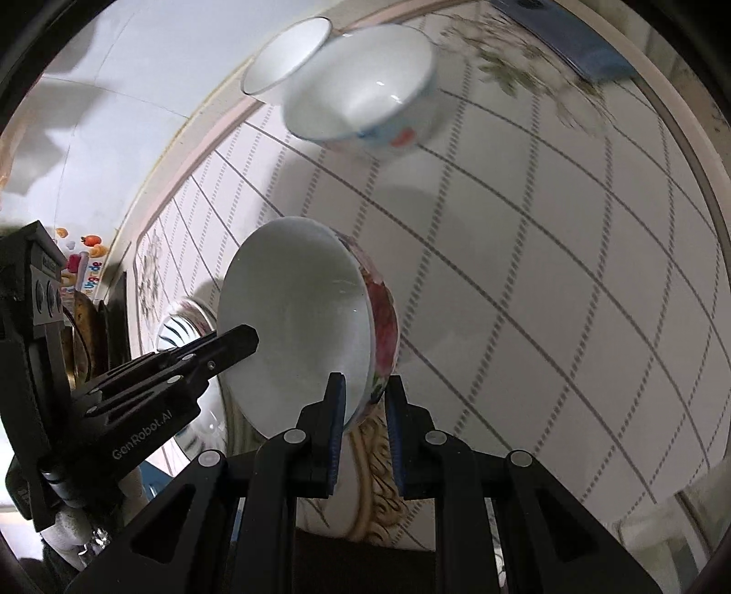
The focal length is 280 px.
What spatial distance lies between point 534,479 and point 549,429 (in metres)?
0.111

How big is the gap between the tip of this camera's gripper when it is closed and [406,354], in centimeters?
5.7

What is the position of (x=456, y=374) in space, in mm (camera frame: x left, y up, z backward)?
(-56, -40, -164)

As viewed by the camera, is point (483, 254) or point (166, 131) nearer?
point (483, 254)

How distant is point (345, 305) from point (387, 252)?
5.4 centimetres

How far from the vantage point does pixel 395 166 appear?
0.184 metres

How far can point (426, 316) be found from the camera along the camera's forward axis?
0.570 feet

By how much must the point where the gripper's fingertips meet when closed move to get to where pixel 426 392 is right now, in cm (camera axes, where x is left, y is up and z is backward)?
(-3.7, -1.6, -4.3)

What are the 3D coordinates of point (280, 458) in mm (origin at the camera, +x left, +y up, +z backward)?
(22, -38, -64)

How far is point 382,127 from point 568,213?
12.1 cm

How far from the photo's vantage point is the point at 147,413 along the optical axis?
8.5 centimetres

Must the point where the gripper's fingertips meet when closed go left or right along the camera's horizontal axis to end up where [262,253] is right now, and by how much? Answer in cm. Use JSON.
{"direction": "left", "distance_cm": 5.5}

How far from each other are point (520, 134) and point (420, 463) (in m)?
0.197

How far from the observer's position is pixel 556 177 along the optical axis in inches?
5.19

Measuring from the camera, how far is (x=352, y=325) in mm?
153

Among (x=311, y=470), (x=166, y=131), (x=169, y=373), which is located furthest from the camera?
(x=166, y=131)

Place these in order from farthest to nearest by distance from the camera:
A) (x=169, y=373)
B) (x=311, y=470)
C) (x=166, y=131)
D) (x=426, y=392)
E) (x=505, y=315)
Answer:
(x=166, y=131) → (x=426, y=392) → (x=505, y=315) → (x=169, y=373) → (x=311, y=470)

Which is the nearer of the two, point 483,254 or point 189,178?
point 483,254

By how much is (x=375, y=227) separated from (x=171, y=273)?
1.114 ft

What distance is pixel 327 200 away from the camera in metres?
0.212

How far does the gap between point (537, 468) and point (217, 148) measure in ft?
1.451

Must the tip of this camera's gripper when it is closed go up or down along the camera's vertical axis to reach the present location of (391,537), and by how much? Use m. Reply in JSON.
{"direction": "down", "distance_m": 0.157}

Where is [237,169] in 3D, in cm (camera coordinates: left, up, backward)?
(15.1, 16.5, -27.4)

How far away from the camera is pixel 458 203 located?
16.4cm

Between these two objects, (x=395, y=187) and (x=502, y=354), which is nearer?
(x=502, y=354)

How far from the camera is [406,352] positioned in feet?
0.589

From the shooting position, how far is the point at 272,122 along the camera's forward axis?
250 millimetres
